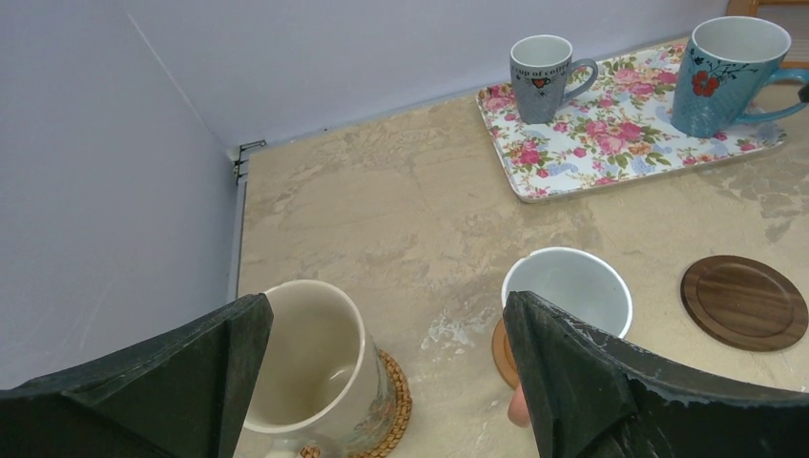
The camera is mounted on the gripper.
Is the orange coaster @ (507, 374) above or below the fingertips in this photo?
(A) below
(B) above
A

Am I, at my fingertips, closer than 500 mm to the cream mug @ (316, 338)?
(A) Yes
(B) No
A

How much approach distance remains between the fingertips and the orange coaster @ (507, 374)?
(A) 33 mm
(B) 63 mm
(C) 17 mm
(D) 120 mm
B

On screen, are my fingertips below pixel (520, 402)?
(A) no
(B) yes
A

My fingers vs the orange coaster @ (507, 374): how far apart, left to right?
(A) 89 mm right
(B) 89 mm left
A

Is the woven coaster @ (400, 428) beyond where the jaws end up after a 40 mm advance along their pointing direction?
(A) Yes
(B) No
B

